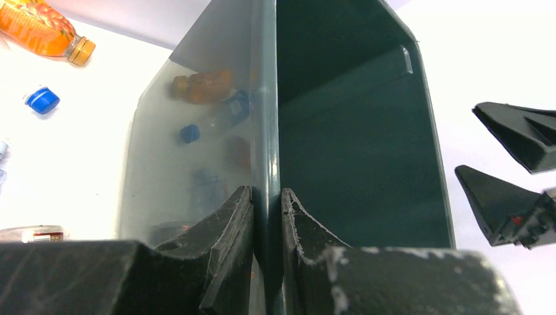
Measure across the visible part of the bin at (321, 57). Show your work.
Actual size ≈ 40.2 cm
Edges: (128, 153), (438, 153)
Apparent size = 438 − 128 = 310 px
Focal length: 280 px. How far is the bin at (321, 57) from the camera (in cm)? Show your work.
Distance from the camera = focal length × actual size / apparent size = 280 × 40.2 / 310 = 36.3 cm
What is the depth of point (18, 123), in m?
0.347
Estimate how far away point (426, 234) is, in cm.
31.3
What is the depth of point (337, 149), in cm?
40.7
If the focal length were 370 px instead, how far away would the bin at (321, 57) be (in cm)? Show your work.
Distance from the camera = focal length × actual size / apparent size = 370 × 40.2 / 310 = 48.0 cm
